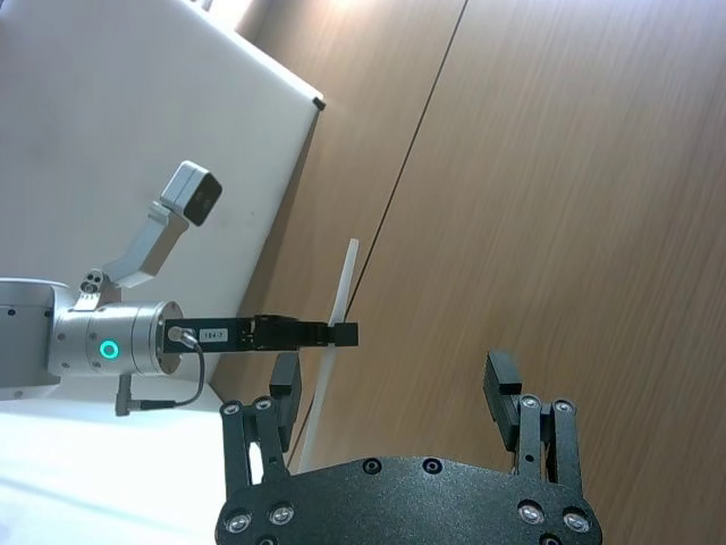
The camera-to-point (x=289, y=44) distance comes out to 40.8 inches.
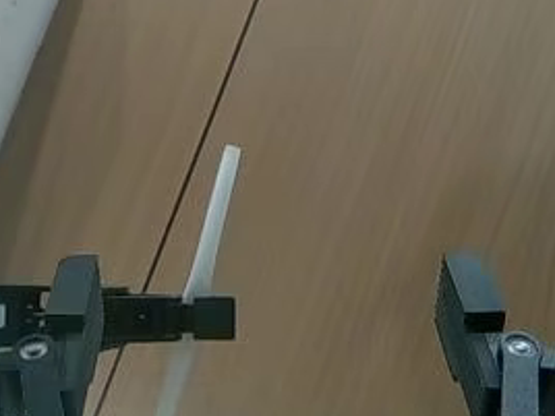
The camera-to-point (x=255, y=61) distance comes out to 25.7 inches.
